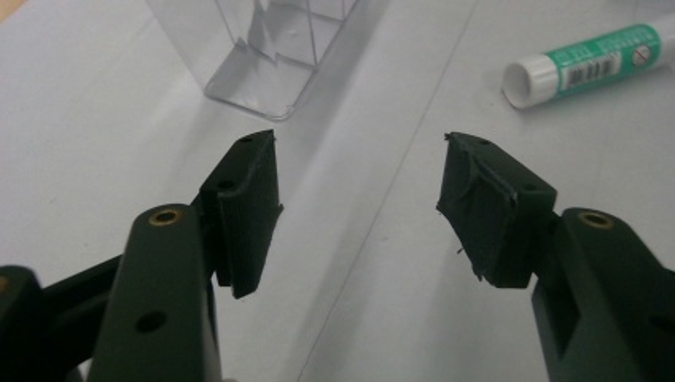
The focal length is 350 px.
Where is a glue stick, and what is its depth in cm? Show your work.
Position in the image: (551, 75)
Edges: (585, 42), (598, 85)
Span in the image = √((598 − 585)² + (85 − 42)²) = 45 px
Actual span ≈ 2.3 cm
Distance from the camera = focal length × actual span / span in the image = 350 × 2.3 / 45 = 17.9 cm
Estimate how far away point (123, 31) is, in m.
0.241
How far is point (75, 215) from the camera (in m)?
0.182
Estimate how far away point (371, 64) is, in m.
0.211
